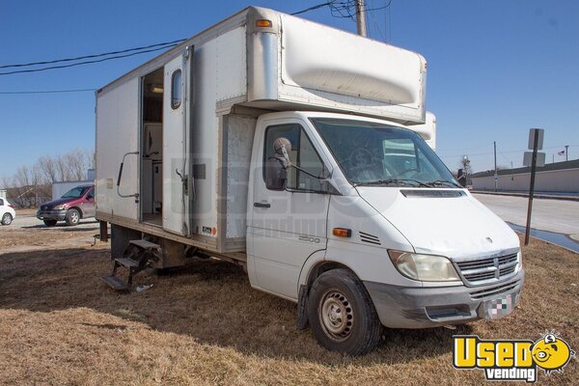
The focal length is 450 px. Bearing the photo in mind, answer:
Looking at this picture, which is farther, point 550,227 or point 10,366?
point 550,227

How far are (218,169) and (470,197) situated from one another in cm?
275

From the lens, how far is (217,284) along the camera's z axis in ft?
23.1

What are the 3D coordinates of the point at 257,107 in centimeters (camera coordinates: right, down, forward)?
(-37, -96, 512)

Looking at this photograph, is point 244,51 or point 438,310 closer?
point 438,310

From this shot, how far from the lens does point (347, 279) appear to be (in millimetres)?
4102

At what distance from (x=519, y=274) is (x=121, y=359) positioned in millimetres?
3816

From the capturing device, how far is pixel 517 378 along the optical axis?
148 inches

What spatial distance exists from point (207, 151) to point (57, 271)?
4942mm

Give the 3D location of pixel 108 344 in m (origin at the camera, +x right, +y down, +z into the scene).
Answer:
(-1.79, 1.51, 4.49)

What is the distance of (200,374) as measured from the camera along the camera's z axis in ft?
12.6

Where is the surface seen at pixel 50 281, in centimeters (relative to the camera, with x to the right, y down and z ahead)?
(-402, 149, 763)

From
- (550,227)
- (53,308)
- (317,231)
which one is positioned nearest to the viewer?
(317,231)

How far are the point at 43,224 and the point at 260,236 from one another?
20191mm

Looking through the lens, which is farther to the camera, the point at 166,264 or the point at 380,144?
the point at 166,264

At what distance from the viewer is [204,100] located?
5.51 meters

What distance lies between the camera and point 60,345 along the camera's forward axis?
4.48 meters

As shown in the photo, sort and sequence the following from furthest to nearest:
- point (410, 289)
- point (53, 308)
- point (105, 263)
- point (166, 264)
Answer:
point (105, 263), point (166, 264), point (53, 308), point (410, 289)

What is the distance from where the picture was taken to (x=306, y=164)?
4.59 metres

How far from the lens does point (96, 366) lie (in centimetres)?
400

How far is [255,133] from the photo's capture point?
525cm

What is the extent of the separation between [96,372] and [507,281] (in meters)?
3.70

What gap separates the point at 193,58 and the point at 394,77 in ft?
8.21
